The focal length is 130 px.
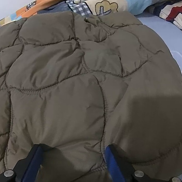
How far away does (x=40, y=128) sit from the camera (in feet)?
0.36

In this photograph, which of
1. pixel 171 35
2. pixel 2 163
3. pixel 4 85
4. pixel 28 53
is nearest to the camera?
pixel 2 163

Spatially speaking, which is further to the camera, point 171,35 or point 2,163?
point 171,35

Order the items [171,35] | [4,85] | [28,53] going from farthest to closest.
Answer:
[171,35]
[28,53]
[4,85]

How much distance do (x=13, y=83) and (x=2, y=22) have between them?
1.763 feet

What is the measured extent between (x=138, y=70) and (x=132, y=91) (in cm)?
3.3

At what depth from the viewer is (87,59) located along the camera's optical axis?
156 mm

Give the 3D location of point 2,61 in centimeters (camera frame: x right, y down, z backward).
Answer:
(-12.1, -4.6, -15.5)

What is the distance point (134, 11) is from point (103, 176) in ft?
1.68

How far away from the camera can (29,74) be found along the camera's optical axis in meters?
0.14

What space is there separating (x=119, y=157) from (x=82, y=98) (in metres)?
0.06

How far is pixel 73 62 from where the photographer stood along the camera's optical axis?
0.15 meters

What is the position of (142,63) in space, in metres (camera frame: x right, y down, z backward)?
(0.060, -0.034, -0.148)

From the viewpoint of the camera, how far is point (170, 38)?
0.33 metres

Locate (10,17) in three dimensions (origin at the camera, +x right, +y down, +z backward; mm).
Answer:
(-340, -356, -461)

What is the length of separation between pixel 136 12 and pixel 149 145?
0.49 m

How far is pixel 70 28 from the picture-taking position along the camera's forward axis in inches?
7.92

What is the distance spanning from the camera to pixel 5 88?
0.13 meters

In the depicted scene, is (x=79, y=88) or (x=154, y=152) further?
(x=79, y=88)

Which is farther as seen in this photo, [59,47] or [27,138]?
[59,47]

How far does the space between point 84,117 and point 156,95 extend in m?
0.07

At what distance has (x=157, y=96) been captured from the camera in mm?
115

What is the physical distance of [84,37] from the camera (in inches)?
7.67
